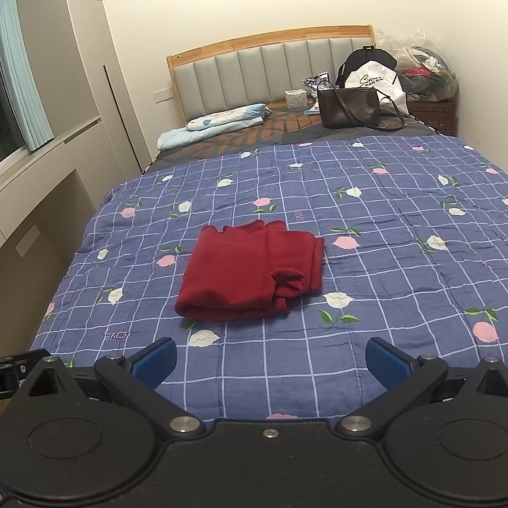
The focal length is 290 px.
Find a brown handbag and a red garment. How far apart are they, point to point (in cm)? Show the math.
Brown handbag: pixel (344, 108), depth ≈ 123.0 cm
Red garment: pixel (242, 272), depth ≈ 53.5 cm
Offset across the image ≈ 88.5 cm
Depth offset = 123.0 - 53.5 = 69.5 cm
Straight-line distance = √(offset across the image² + depth offset²) = √(88.5² + 69.5²) = 112.5 cm
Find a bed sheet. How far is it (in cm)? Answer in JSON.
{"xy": [424, 228], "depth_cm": 62.2}
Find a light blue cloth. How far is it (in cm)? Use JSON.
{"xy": [175, 138], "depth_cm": 152.6}
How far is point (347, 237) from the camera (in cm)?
64.6
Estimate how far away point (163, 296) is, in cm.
61.3
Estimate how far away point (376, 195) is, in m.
0.757
